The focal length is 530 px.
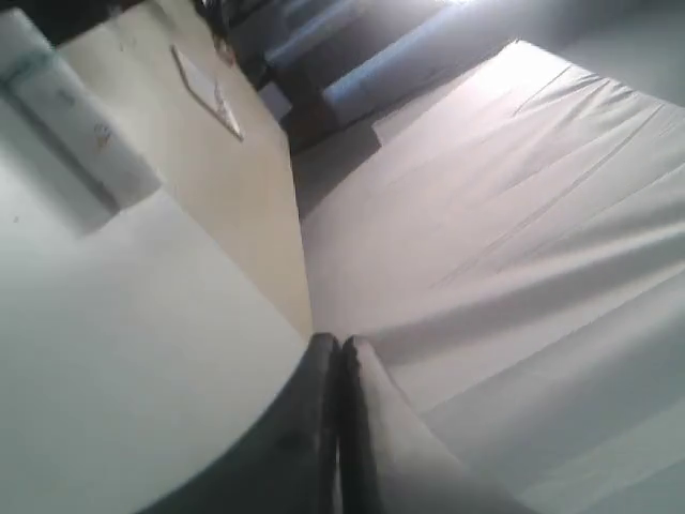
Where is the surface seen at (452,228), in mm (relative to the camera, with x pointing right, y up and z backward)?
(265, 16, -1259)

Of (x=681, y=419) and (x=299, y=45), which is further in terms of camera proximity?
(x=299, y=45)

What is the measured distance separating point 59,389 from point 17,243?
5.61 inches

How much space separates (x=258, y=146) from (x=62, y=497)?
141.4 cm

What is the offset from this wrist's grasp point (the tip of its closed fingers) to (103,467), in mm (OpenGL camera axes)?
(-190, -154, -307)

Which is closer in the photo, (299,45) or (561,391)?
(561,391)

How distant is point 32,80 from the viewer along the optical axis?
1.906 ft

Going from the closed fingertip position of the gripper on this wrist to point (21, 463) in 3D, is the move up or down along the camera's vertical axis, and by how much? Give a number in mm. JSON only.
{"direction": "down", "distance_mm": 125}

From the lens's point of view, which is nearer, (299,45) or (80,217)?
(80,217)

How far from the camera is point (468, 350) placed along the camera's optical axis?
3.119 feet

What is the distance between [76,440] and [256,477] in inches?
16.77

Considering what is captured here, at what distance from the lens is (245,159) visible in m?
1.46

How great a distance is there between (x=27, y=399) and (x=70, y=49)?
0.64 meters

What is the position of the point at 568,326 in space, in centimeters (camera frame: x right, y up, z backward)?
(37.2, -14.8, -86.8)

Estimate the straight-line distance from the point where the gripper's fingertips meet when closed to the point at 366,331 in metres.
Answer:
1.04

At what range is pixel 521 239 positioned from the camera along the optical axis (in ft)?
3.59

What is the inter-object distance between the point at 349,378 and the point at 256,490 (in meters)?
0.04

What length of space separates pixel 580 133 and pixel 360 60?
152.2 cm

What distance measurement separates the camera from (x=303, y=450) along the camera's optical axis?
0.235ft

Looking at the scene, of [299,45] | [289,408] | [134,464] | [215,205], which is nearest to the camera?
[289,408]

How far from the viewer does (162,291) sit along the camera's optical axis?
25.99 inches

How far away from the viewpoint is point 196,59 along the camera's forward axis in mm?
1576

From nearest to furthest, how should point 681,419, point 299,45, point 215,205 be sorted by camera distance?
point 681,419 < point 215,205 < point 299,45

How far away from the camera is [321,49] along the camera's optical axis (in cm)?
255.5

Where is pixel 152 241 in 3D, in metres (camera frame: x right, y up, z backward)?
(-0.254, -0.008, -0.713)

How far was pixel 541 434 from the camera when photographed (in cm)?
76.5

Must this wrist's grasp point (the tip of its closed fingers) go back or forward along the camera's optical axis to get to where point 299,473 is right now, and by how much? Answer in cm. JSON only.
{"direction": "back", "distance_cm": 5.4}
